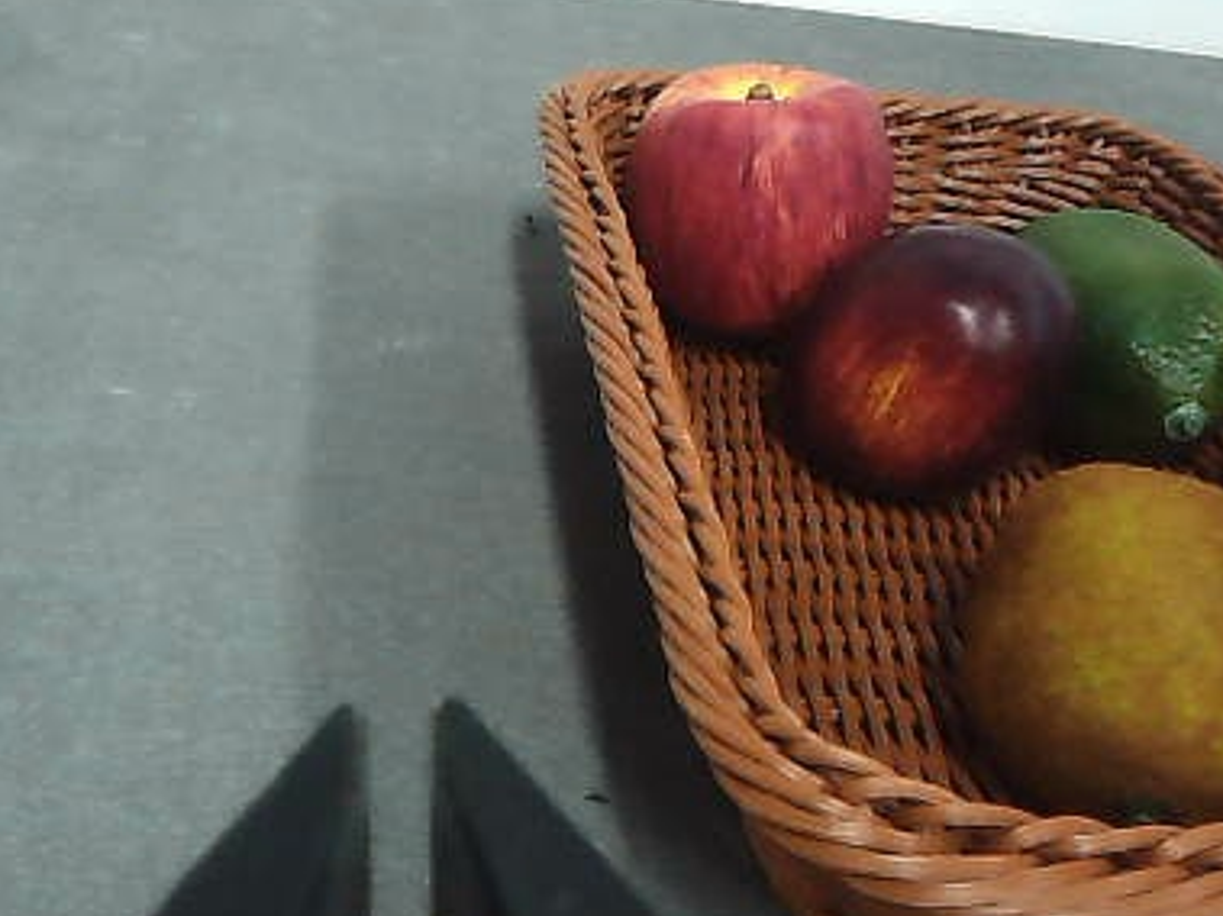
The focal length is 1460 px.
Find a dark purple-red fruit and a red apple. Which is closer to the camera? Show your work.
Dark purple-red fruit: at (927, 349), depth ≈ 32.1 cm
Red apple: at (756, 191), depth ≈ 36.2 cm
Comparison: 32.1 < 36.2
Answer: dark purple-red fruit
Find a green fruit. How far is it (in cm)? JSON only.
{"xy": [1143, 327], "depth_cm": 34.3}
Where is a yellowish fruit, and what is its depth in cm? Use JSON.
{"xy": [1143, 637], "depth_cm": 25.0}
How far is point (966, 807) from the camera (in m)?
0.20
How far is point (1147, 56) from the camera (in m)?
0.72
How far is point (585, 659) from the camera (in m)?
0.30
